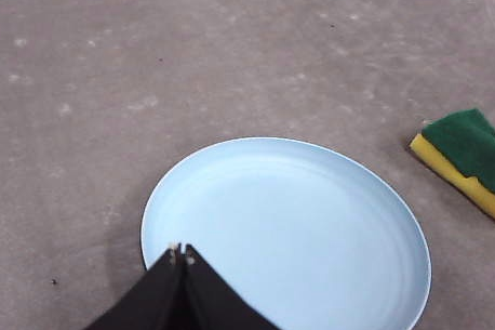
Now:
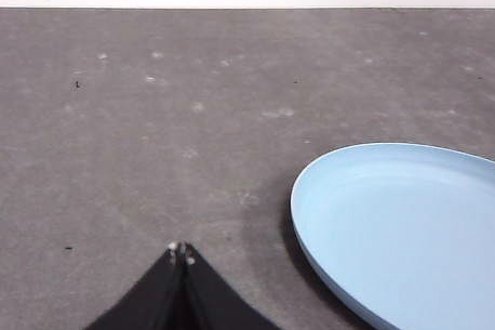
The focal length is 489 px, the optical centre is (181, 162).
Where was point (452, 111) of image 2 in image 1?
[301, 75]
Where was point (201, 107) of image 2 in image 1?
[68, 109]
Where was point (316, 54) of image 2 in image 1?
[182, 17]
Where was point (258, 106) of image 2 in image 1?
[124, 98]
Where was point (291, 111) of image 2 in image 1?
[155, 100]
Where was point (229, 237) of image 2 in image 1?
[94, 265]
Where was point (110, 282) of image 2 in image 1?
out of view
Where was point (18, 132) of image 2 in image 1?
out of view
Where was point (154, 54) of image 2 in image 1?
[16, 41]
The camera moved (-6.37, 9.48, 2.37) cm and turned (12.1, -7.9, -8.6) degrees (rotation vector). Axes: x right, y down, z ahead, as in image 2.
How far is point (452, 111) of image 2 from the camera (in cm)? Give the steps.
Match in image 1: (301, 75)
Lens distortion: small
With the camera's turn undone = (301, 75) rotated by (-12.1, 7.9, 8.6) degrees = (378, 202)
Parallax in y = 202 - 111 = 91 px
Pixels from centre = 202 - 162 = 40 px
Depth = (focal length * move down - pixels from centre * move ahead) / parallax = (489 * 9.48 - 40 * 2.37) / 91 = (4635.72 - 94.8) / 91 = 4540.92 / 91 = 49.9 cm
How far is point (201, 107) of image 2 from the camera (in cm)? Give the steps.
Match in image 1: (68, 109)
Lens distortion: small
With the camera's turn undone = (68, 109) rotated by (-12.1, 7.9, 8.6) degrees = (139, 202)
Parallax in y = 202 - 107 = 95 px
Pixels from centre = 202 - 162 = 40 px
Depth = (focal length * move down - pixels from centre * move ahead) / parallax = (489 * 9.48 - 40 * 2.37) / 95 = (4635.72 - 94.8) / 95 = 4540.92 / 95 = 47.8 cm
